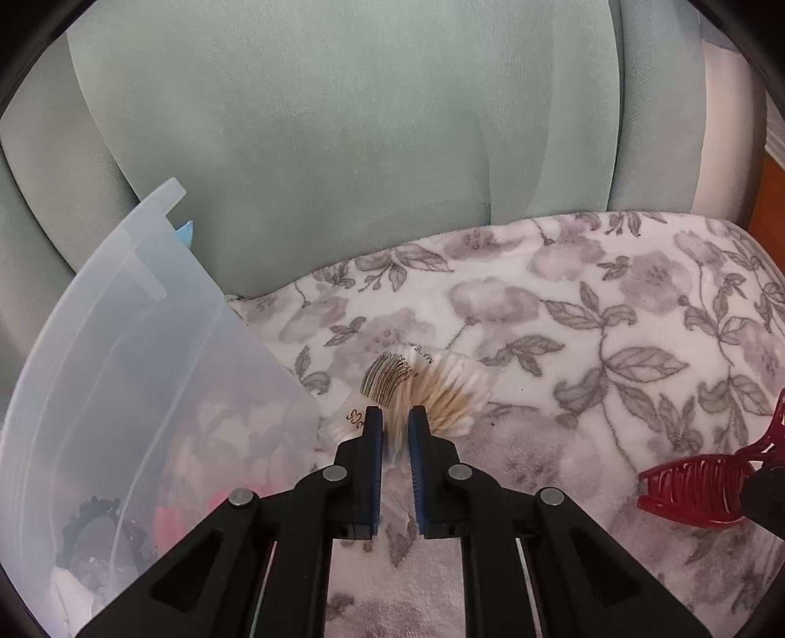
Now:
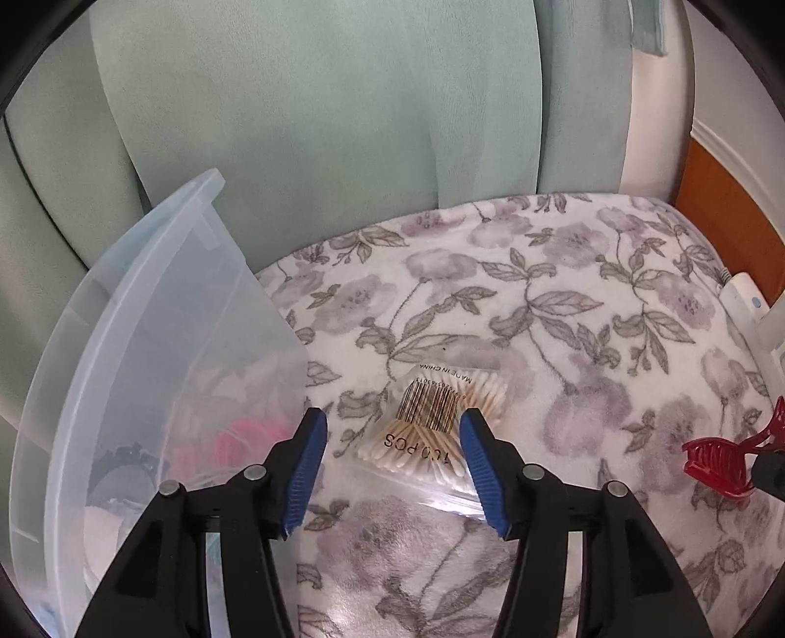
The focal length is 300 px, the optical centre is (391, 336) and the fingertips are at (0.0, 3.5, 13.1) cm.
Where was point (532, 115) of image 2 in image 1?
[606, 108]
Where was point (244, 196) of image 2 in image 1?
[244, 204]
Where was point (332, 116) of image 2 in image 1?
[353, 103]
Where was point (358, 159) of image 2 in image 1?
[390, 159]
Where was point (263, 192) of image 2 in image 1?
[270, 200]
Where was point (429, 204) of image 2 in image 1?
[479, 218]
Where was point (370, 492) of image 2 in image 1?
[381, 593]
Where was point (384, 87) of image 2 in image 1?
[419, 66]
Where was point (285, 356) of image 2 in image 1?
[293, 406]
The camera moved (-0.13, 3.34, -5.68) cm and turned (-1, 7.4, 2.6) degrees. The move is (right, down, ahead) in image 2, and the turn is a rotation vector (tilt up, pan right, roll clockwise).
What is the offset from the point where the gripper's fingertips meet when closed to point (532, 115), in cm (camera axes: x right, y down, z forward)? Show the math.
Same point in image 1: (606, 108)
Lens distortion: too large to triangulate
Estimated depth ≈ 18.6 cm
Right of the camera ≈ 12.3 cm
Down from the camera ≈ -19.2 cm
Offset = (right, down, depth) − fingertips = (12.3, -19.2, 18.6) − (0.0, 3.5, 13.1) = (12.3, -22.7, 5.5) cm
Is that point where the fingertips would close? no
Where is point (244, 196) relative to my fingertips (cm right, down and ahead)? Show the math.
Same point in image 1: (244, 204)
Lens distortion: too large to triangulate
Estimated depth ≈ 23.8 cm
Right of the camera ≈ -14.0 cm
Down from the camera ≈ -13.3 cm
Offset = (right, down, depth) − fingertips = (-14.0, -13.3, 23.8) − (0.0, 3.5, 13.1) = (-14.0, -16.8, 10.7) cm
Is that point where the fingertips would close? no
